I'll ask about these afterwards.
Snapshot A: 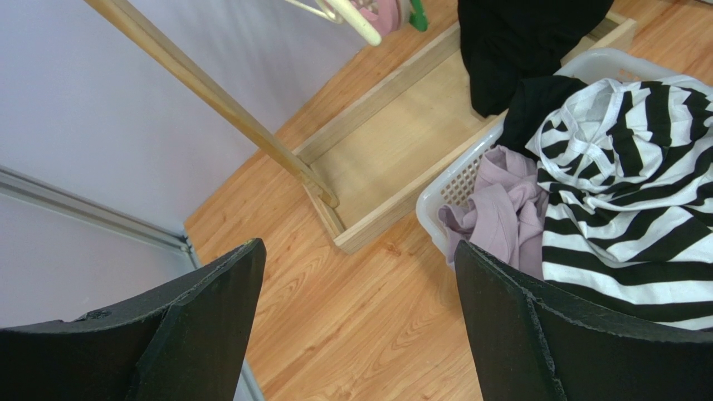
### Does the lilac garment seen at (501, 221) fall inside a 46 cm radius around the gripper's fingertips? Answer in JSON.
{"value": true}

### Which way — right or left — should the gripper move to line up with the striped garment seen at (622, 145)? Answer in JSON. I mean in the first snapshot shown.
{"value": "right"}

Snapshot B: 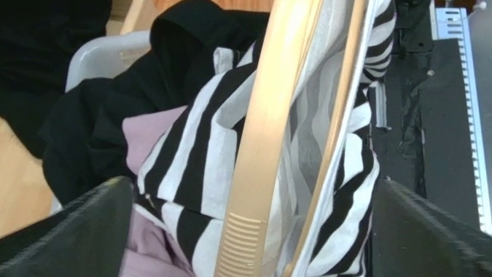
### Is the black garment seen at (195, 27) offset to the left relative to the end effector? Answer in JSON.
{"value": true}

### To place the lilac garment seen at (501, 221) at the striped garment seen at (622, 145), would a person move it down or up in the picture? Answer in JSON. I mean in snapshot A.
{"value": "up"}

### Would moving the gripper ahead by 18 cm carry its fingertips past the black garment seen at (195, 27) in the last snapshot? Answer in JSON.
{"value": false}

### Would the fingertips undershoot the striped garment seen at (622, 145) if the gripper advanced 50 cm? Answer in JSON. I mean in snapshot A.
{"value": false}

